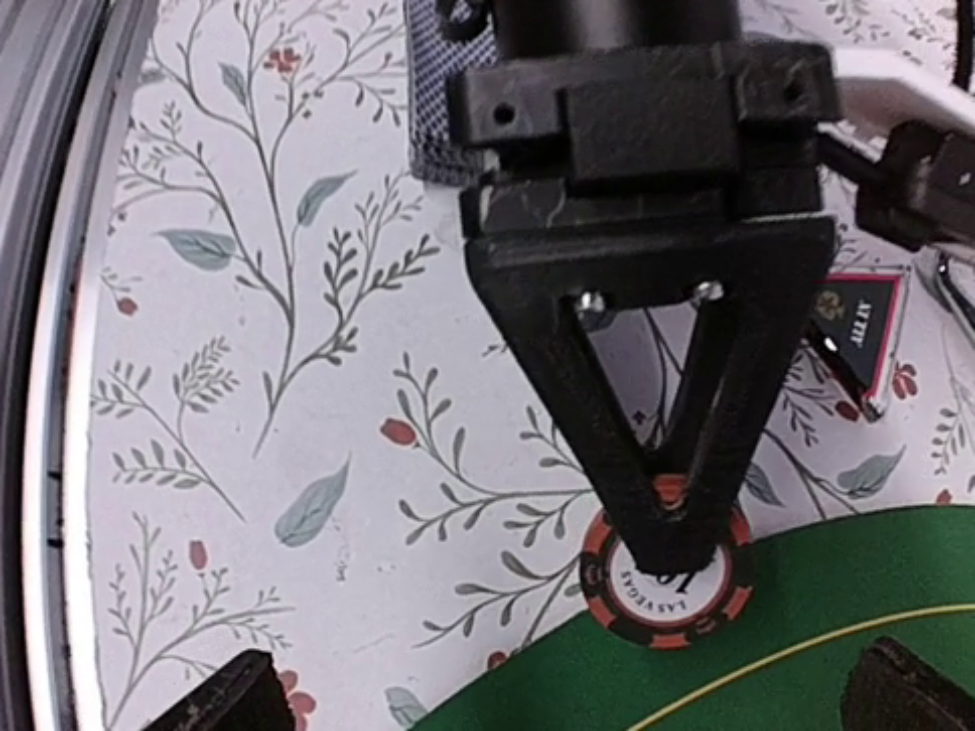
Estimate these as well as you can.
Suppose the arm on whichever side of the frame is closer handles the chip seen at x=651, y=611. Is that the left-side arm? no
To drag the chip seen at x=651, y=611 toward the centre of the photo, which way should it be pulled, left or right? left
